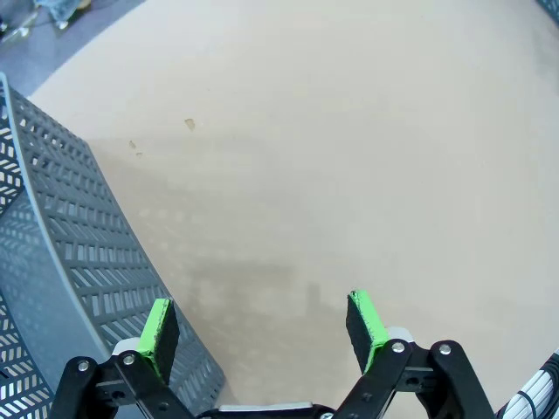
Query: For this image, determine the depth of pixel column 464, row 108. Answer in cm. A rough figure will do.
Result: The depth is 25 centimetres.
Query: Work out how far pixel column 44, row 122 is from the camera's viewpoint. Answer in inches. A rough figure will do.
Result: About 7 inches from the camera.
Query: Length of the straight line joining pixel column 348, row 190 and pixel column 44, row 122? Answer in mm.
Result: approx 250 millimetres
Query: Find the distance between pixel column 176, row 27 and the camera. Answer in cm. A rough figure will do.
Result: It's about 28 centimetres away.
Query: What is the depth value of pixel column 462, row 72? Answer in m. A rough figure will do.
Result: It's 0.26 metres away.
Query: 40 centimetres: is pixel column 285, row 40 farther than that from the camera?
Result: No.
